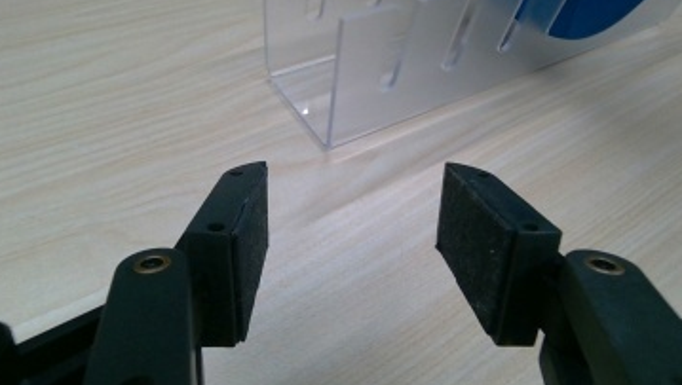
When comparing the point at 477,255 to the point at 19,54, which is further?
the point at 19,54

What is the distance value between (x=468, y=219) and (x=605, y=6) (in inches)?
7.23

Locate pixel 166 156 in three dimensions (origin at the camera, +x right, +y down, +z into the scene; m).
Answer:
(-0.081, -0.017, 0.187)

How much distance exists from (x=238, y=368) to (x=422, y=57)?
0.15m

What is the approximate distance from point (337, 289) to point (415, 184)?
65mm

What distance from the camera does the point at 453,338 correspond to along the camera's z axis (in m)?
0.15

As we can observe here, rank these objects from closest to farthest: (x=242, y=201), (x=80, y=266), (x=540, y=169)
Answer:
(x=242, y=201), (x=80, y=266), (x=540, y=169)

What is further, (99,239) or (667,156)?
(667,156)

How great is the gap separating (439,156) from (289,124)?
0.08 metres

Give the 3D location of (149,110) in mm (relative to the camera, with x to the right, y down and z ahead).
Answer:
(-97, -41, 205)

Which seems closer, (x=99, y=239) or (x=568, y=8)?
(x=99, y=239)

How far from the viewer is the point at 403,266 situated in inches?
6.47

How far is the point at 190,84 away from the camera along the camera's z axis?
0.22 m

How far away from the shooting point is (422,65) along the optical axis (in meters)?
0.19

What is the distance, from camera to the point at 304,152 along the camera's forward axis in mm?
198

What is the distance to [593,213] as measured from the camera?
0.629ft

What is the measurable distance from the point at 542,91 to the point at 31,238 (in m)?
0.27

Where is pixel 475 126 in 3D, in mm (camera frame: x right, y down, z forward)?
(72, -35, 222)

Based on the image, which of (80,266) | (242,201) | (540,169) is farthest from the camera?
(540,169)

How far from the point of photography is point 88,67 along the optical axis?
22.1 centimetres

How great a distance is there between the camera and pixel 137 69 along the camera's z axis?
0.737 feet

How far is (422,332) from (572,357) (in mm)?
80

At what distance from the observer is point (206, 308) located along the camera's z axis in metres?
0.08
